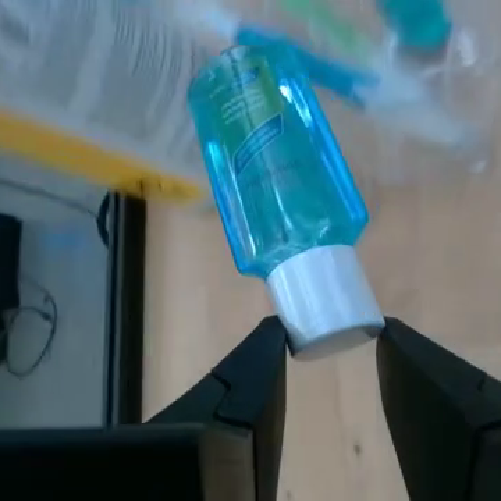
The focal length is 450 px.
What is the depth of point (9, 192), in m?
2.30
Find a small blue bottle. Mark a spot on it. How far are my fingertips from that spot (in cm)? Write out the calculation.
Where the fingertips would meet: at (332, 333), depth ≈ 11.0 cm
Small blue bottle: at (284, 189), depth ≈ 9.8 cm
Forward = object depth - fingertip depth = 9.8 - 11.0 = -1.2 cm
Right of the fingertips ≈ -1.1 cm
Down from the fingertips ≈ -3.3 cm
Straight-line distance = sqrt(forward^2 + right^2 + down^2) = sqrt((-1.2)^2 + (-1.1)^2 + (-3.3)^2) = 3.7 cm
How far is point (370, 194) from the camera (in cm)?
24.5
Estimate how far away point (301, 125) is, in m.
0.10
